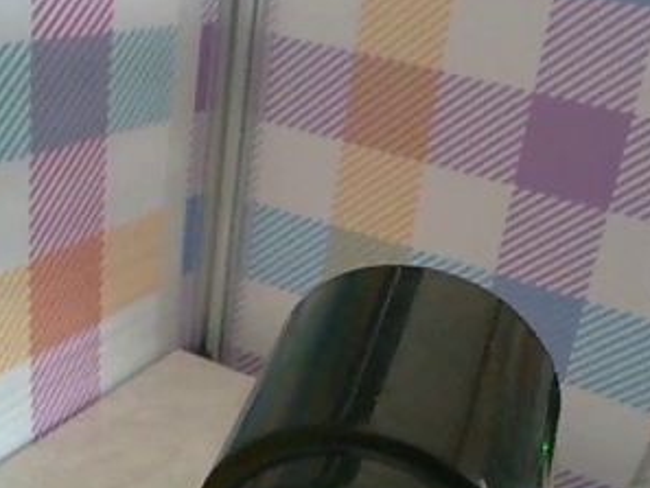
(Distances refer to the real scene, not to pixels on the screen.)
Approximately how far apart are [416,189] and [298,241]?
148mm

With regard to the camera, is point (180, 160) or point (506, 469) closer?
point (506, 469)

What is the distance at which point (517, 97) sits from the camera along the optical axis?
0.76m

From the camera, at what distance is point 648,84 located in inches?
27.79

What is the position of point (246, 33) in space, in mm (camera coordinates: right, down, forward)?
(-76, -204, 838)

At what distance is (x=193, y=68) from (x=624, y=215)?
1.385ft

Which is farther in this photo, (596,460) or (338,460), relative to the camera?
(596,460)

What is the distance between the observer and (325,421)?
6.7cm

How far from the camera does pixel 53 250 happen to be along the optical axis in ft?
2.37

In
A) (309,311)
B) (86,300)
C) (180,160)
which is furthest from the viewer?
(180,160)

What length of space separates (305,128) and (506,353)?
2.606ft

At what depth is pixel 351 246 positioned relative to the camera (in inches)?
34.58

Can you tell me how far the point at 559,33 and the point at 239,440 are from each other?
718 mm

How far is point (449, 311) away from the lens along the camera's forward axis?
3.24 inches

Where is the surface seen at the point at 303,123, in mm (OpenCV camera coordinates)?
(-21, -121, 864)

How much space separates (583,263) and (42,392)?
1.614 ft

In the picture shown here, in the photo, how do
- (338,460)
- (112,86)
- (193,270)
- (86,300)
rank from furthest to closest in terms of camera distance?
(193,270), (86,300), (112,86), (338,460)

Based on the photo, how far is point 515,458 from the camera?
0.07m

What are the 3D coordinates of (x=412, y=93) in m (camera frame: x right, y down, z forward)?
(0.083, -0.142, 0.804)

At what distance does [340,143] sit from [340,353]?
785mm

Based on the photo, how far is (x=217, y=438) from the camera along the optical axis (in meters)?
0.79

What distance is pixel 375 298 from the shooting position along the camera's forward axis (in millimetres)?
83

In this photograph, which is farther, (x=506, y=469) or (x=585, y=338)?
(x=585, y=338)
